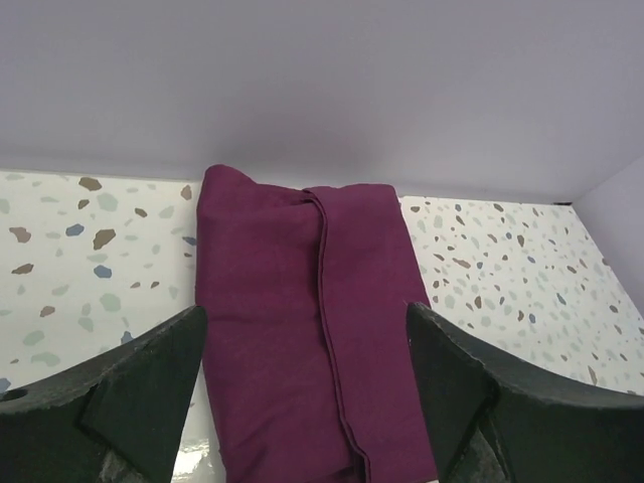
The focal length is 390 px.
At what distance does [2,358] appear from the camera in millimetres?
294

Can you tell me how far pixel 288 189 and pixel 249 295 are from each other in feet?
0.474

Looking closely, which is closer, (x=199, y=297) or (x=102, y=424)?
(x=102, y=424)

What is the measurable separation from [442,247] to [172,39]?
1.358 ft

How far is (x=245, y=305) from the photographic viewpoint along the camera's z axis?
1.181 ft

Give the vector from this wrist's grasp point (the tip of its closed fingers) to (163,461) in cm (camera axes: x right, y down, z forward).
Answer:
(-3.7, 3.5, -4.2)

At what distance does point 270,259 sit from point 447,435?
30.1 cm

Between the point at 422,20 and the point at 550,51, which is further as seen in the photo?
the point at 550,51

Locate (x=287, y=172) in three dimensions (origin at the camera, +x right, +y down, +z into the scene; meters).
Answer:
(-0.053, -0.093, 0.506)

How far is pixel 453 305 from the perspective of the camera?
506 mm

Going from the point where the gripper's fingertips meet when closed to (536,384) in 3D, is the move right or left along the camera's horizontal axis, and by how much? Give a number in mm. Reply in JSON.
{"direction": "right", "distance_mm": 47}

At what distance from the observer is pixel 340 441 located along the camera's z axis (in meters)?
0.329

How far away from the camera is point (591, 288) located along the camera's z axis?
654mm

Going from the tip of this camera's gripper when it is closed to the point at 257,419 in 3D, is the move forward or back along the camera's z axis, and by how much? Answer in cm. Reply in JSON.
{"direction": "forward", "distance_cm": 16.3}

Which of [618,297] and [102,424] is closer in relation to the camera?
[102,424]

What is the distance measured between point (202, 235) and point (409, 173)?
322mm

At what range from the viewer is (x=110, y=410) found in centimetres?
8.0

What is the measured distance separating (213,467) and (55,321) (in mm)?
176

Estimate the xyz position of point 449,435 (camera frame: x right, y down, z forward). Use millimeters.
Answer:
(31, 50, 101)

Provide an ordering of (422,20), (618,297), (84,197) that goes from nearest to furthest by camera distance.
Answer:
(422,20) < (84,197) < (618,297)

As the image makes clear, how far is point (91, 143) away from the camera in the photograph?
1.288 ft

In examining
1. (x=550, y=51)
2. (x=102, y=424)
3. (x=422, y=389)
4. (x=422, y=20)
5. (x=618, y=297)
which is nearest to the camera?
(x=102, y=424)

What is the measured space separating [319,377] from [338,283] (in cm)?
9.8

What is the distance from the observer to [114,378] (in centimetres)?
8.2

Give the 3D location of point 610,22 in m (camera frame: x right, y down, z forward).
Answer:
(0.296, -0.233, 0.407)

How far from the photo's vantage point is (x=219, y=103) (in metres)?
0.386

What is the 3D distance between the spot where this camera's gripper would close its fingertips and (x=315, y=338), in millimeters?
233
